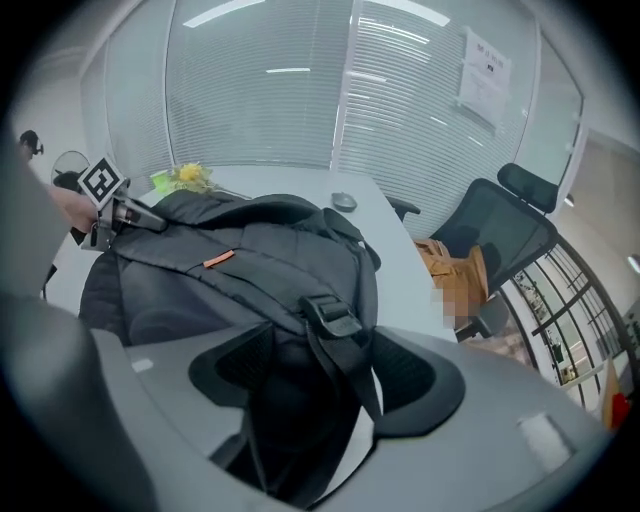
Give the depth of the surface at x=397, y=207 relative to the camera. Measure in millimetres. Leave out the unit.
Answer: 643
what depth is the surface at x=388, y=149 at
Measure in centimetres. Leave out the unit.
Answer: 61.2
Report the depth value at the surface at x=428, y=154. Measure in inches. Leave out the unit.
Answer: 23.2
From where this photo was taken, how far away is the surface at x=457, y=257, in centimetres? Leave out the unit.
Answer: 60.0
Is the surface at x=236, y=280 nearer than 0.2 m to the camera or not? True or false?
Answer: True.
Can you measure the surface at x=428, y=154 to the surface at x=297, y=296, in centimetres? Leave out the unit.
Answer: 89.6
